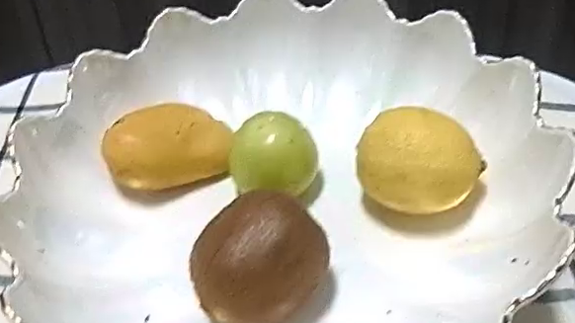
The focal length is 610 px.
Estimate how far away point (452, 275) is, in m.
0.30
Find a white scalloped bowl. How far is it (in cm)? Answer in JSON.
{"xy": [420, 298], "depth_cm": 29.1}
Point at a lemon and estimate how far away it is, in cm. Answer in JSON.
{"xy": [420, 165], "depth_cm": 29.2}
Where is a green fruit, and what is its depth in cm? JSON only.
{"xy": [272, 147], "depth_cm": 30.9}
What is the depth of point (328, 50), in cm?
38.2
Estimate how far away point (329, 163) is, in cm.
35.5
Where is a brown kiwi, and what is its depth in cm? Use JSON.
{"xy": [260, 258], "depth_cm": 25.4}
